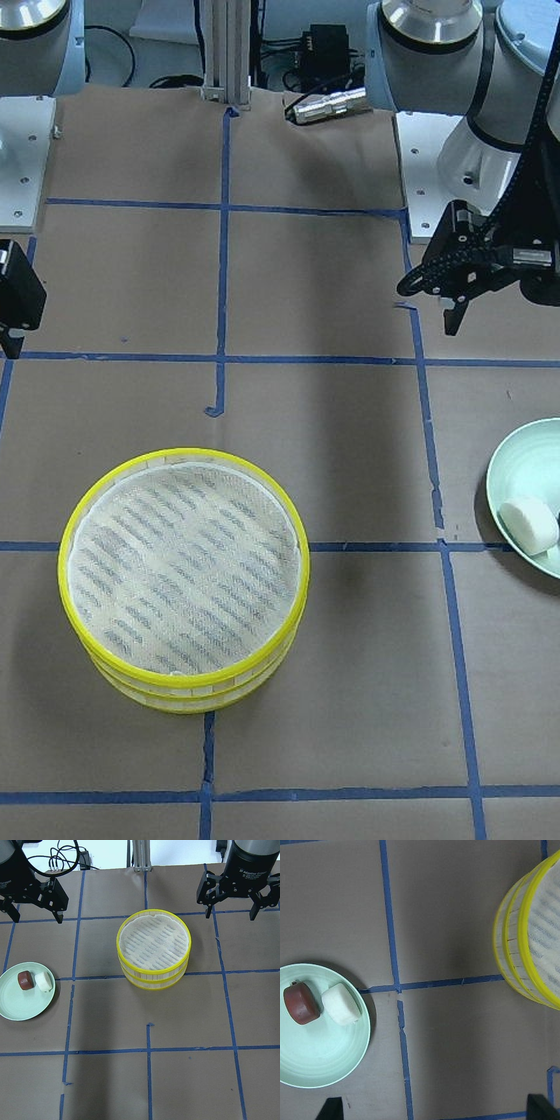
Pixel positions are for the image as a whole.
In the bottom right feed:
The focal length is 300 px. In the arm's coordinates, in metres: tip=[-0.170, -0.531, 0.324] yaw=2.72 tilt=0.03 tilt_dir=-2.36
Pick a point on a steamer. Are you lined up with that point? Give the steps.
Steamer: at (511, 957)
Where the gripper would land: (416, 1014)
Gap right in the image ≈ 0.124 m
Gap up in the image ≈ 0.086 m
Image right, in the arm's axes = (cos(yaw), sin(yaw)) = (cos(2.72), sin(2.72)) = (-0.912, 0.409)
Image up, in the arm's axes = (-sin(yaw), cos(yaw)) = (-0.409, -0.912)
Move = gap right × image right + gap up × image up = 0.124 × (-0.912, 0.409) + 0.086 × (-0.409, -0.912) = (-0.148, -0.028) m
New position = tip + move = (-0.170, -0.531) + (-0.148, -0.028) = (-0.318, -0.559) m
Distance to move = √((-0.148)² + (-0.028)²) = 0.151 m
Lined up (within 0.02 m)? 0.151 ≥ 0.02, so no
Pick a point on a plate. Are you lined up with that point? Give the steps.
Plate: at (310, 1059)
Where the gripper would land: (416, 1014)
Gap right in the image ≈ -0.177 m
Gap up in the image ≈ -0.073 m
Image right, in the arm's axes = (cos(yaw), sin(yaw)) = (cos(2.72), sin(2.72)) = (-0.912, 0.409)
Image up, in the arm's axes = (-sin(yaw), cos(yaw)) = (-0.409, -0.912)
Move = gap right × image right + gap up × image up = -0.177 × (-0.912, 0.409) + (-0.073) × (-0.409, -0.912) = (0.191, -0.006) m
New position = tip + move = (-0.170, -0.531) + (0.191, -0.006) = (0.021, -0.537) m
Distance to move = √(0.191² + (-0.006)²) = 0.191 m
Lined up (within 0.02 m)? 0.191 ≥ 0.02, so no
